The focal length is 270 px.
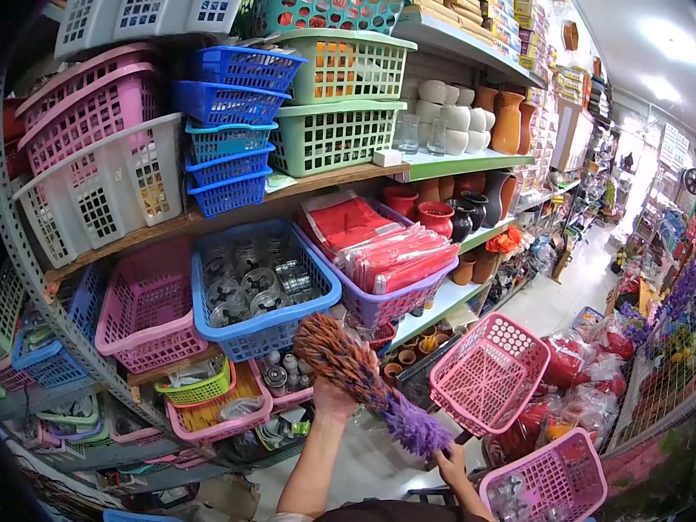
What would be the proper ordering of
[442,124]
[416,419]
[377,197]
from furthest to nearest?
1. [377,197]
2. [442,124]
3. [416,419]

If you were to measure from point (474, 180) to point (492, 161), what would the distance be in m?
0.17

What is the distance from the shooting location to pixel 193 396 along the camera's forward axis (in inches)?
21.45

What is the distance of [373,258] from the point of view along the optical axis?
22.07 inches

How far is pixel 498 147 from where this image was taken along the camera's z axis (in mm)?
917

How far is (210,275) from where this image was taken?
0.63 m

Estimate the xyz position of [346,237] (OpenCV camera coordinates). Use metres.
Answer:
(-0.005, -0.057, 0.638)

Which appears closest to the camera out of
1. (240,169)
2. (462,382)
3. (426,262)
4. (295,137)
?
(240,169)

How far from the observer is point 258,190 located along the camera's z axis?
384 mm

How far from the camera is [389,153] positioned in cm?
53.8

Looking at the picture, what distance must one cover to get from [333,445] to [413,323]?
2.774ft

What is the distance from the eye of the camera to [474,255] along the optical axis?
127.0 centimetres

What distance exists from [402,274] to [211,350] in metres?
0.49

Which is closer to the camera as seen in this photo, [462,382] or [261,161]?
[261,161]

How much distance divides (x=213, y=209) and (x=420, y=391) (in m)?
1.31

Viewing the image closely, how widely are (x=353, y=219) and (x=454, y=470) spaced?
64.6 centimetres

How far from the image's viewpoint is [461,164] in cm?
83.2

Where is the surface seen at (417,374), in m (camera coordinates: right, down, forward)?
(0.338, 0.562, 1.201)

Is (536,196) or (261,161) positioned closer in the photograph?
(261,161)

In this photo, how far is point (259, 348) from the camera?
0.54m

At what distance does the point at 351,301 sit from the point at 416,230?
0.798 ft

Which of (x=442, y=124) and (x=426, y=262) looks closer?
(x=426, y=262)

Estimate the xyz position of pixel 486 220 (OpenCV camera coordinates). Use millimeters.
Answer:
(590, -172, 1021)
